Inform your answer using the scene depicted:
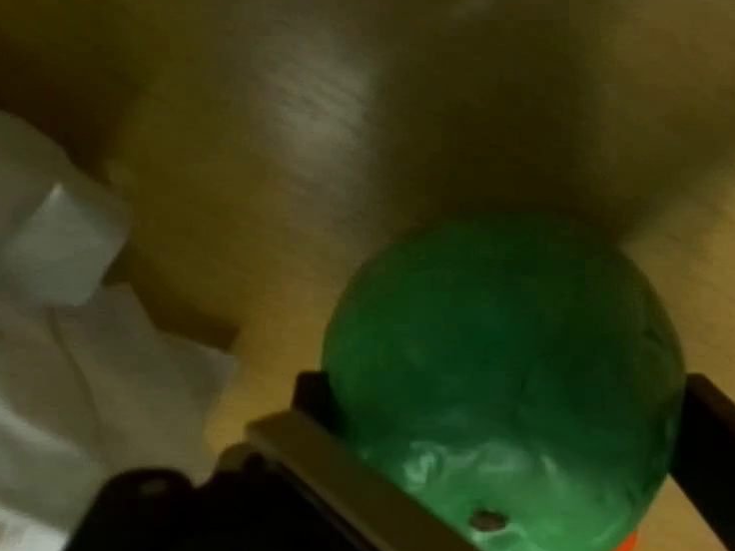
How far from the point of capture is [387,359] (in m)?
0.132

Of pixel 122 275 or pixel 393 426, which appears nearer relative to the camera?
pixel 393 426

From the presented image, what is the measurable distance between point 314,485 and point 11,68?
14.5 centimetres

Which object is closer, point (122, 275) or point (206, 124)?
point (206, 124)

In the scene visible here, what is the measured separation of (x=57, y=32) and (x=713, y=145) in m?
0.162

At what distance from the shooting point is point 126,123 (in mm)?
196

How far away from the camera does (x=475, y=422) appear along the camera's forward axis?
0.123 meters

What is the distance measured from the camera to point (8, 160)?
0.467 feet

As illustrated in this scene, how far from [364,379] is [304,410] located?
13 millimetres

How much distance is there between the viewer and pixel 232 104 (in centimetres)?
18.8

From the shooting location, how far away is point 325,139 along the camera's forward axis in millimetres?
192

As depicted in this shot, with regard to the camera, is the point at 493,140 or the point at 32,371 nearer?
the point at 32,371

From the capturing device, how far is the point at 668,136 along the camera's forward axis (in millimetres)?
179

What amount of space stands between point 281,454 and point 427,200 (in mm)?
105

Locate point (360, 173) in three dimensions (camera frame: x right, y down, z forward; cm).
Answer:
(-0.2, -2.7, 19.7)

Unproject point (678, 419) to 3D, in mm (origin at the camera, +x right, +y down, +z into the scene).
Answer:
(62, 29, 144)

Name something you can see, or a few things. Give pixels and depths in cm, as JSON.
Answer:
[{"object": "green ball", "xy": [500, 359], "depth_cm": 12.4}]

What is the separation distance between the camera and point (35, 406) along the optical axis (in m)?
0.141
